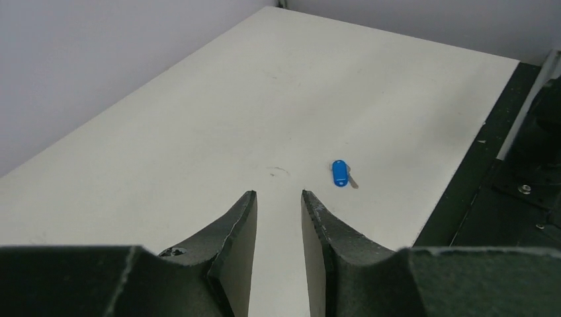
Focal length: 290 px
1. Must the jaws be moved left so they line up with the blue-capped key located at (339, 165)?
no
2. Robot self-check: advance 10 inches in gripper direction; still short of the blue-capped key located at (339, 165)?
no
